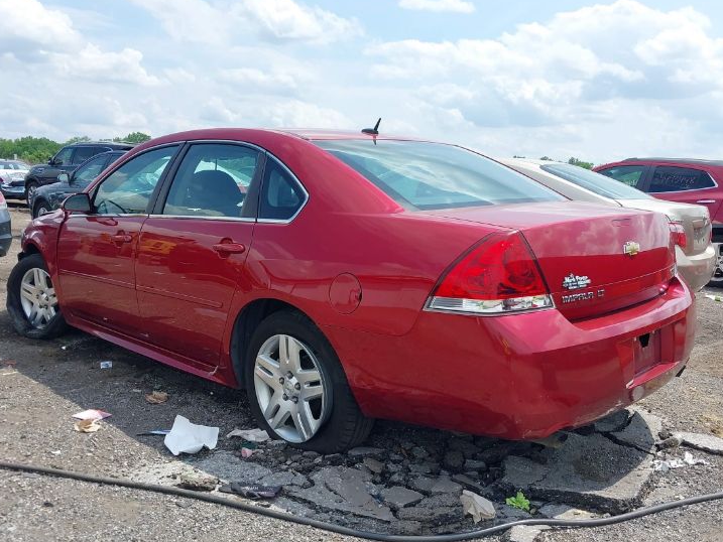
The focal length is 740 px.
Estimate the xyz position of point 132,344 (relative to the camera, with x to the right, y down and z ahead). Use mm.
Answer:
(-1464, 468, 4748)

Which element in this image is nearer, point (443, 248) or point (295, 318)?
point (443, 248)

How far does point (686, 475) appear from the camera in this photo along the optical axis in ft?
11.7

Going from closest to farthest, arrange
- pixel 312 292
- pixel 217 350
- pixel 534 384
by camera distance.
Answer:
1. pixel 534 384
2. pixel 312 292
3. pixel 217 350

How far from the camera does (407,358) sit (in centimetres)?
307

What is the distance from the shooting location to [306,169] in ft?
12.0

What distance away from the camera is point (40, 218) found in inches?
224

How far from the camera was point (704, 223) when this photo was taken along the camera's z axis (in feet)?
23.0

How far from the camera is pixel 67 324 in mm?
5671

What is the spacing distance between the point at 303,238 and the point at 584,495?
5.61 feet

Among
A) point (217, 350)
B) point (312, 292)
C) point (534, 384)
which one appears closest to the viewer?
point (534, 384)

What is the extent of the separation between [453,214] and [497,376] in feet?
2.54

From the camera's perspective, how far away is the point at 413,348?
3.04 metres

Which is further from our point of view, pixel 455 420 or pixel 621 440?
pixel 621 440

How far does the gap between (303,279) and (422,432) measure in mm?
1123

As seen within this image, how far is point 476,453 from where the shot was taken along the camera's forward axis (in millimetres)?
3671

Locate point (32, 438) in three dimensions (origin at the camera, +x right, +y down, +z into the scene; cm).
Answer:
(-168, 86, 379)

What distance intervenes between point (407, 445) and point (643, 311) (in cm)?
132

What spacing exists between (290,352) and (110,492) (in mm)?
1018

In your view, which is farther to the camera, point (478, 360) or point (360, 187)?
point (360, 187)

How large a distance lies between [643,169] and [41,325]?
7808 mm

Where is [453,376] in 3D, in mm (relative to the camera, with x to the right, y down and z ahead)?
(366, 421, 2960)

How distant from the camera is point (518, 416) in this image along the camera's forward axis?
114 inches
